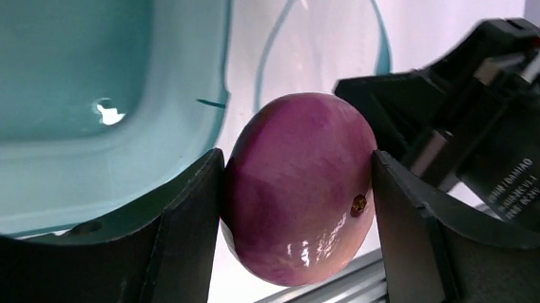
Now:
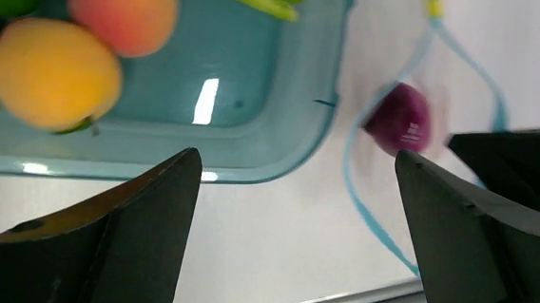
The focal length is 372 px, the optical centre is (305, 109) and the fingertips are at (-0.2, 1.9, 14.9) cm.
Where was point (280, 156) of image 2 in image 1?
[157, 176]
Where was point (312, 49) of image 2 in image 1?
[192, 31]
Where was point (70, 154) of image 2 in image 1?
out of view
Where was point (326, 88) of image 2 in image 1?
[212, 83]
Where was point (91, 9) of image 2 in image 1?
out of view
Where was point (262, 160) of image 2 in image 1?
[137, 181]
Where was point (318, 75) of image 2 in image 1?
[202, 62]
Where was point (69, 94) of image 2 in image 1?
out of view
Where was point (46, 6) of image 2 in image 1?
out of view
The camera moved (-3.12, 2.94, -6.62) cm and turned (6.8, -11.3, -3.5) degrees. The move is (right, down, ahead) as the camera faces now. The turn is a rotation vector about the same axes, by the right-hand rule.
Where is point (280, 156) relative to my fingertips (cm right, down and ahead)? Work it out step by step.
Match in image 1: (157, 176)
Lens distortion: small
Without the rotation = (157, 176) rotated by (-6.8, 11.3, 3.5) degrees = (229, 211)
Shift in y = 211 - 156 = 55 px
Pixels from centre = 211 - 109 = 102 px
Depth = (focal length × move down - pixels from centre × move ahead) / shift = (372 × 2.94 - 102 × (-6.62)) / 55 = (1093.68 - (-675.24)) / 55 = 1768.92 / 55 = 32.2 cm
Right of the camera = (x - centre x) × depth / focal length = (280 - 305) × 32.2 / 372 = -2.2 cm
Down from the camera = (y - centre y) × depth / focal length = (156 - 109) × 32.2 / 372 = 4.1 cm
From the fingertips = (right, down, depth) - fingertips = (-2.2, 4.1, 32.2) - (-0.2, 1.9, 14.9) = (-2.0, 2.2, 17.3) cm
Would closing now pinch that exact spot? no
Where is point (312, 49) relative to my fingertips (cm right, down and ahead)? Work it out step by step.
Match in image 1: (192, 31)
Lens distortion: small
Without the rotation = (192, 31) rotated by (-6.8, 11.3, 3.5) degrees = (273, 74)
Shift in x = 273 - 312 = -39 px
Pixels from centre = 273 - 305 = -32 px
Depth = (focal length × move right - pixels from centre × move ahead) / shift = (372 × (-3.12) - (-32) × (-6.62)) / (-39) = (-1160.64 - 211.84) / (-39) = -1372.48 / (-39) = 35.2 cm
Right of the camera = (x - centre x) × depth / focal length = (312 - 305) × 35.2 / 372 = 0.7 cm
Down from the camera = (y - centre y) × depth / focal length = (49 - 109) × 35.2 / 372 = -5.7 cm
From the fingertips = (right, down, depth) - fingertips = (0.7, -5.7, 35.2) - (-0.2, 1.9, 14.9) = (0.9, -7.6, 20.3) cm
Would closing now pinch that exact spot? no
